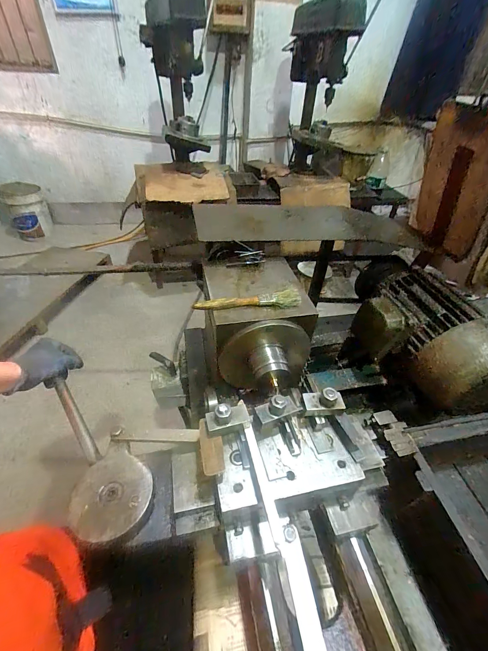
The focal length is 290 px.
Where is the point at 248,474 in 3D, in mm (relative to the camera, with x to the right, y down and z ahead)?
(6, 179, 353)

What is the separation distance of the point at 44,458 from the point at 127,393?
423mm

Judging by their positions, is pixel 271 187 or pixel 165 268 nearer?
pixel 165 268

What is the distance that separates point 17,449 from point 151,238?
122.2 centimetres

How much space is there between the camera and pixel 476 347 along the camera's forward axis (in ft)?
1.489

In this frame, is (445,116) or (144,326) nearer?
(445,116)

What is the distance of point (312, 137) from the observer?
1828mm

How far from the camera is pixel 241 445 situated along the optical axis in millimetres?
375

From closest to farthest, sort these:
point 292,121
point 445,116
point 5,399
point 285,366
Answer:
point 285,366 < point 445,116 < point 5,399 < point 292,121

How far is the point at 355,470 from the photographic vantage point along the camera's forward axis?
0.365 meters

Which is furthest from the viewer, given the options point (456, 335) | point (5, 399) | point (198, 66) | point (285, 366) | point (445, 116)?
point (198, 66)

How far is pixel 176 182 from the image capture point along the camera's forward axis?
70.15 inches

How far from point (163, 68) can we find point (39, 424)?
92.12 inches

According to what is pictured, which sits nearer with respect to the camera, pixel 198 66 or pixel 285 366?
pixel 285 366

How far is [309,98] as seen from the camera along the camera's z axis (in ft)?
6.631

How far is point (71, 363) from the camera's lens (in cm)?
51.8

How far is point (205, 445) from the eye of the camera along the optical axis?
14.31 inches

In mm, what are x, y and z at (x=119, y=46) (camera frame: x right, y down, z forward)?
(-863, -1935, 2036)

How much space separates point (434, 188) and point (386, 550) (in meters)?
0.754

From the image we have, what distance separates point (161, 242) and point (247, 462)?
162.1 cm

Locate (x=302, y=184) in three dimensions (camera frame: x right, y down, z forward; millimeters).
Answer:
(382, -915, 1909)

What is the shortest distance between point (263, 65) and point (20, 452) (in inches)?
110.43

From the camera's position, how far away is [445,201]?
0.698 m
